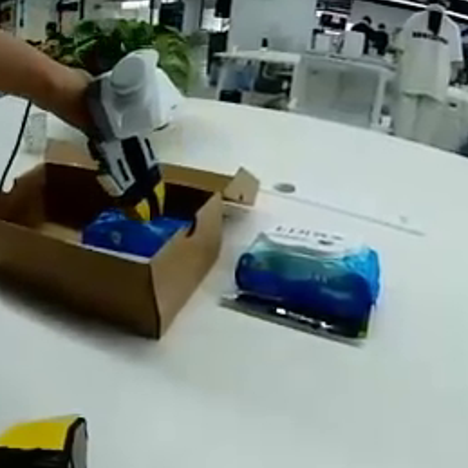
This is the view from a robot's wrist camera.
[request] Which way, leftward or rightward in the camera's view, must the plant at pixel 121,46 be slid to knock into the wipes pack at pixel 308,279?
[reply] rightward
[request] Numbering the items starting from the image's left edge, which gets number 1, the wipes pack at pixel 308,279 or the plant at pixel 121,46?
[reply] the plant
[request] When handing tools across in bottom-to-top image order, which of the plant at pixel 121,46 or the wipes pack at pixel 308,279 passes over first?
[reply] the wipes pack
[request] Would rotating the camera to the left push the box at pixel 76,262 further from the centre of view?
[reply] no
